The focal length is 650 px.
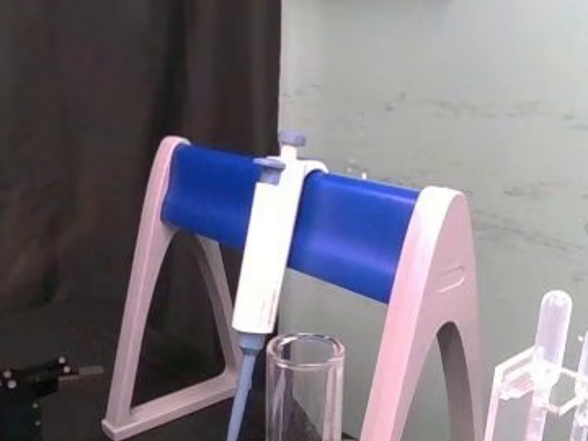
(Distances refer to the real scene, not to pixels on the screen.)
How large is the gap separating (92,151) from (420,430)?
0.620 m

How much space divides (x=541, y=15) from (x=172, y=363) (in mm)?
561

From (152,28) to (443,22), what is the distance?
1.255ft

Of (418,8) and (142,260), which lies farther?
(418,8)

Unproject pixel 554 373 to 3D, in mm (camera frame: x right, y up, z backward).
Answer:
(139, -82, -349)

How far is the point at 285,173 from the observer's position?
0.428m

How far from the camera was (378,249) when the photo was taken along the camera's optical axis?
0.398 m

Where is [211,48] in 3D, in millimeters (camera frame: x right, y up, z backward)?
(-119, 246, -927)

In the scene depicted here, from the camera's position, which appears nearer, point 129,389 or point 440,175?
point 129,389

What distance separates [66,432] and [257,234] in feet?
1.047

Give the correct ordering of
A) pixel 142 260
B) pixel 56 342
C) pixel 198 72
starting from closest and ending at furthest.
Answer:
pixel 142 260, pixel 56 342, pixel 198 72

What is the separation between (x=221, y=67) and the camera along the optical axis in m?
0.938

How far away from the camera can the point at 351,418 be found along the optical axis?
1.035 metres

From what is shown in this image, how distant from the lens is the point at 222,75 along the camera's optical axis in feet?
3.090

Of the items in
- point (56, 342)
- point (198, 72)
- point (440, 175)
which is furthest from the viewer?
point (198, 72)

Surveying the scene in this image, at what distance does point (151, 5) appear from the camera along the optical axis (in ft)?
2.867

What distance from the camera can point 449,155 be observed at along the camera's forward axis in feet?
2.713

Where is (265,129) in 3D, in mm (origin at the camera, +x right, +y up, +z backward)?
(-44, 136, -981)

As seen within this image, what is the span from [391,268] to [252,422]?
31.0 centimetres

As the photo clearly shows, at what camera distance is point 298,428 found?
13.5 centimetres

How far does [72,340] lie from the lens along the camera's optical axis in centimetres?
78.1

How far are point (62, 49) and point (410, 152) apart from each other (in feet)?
1.547
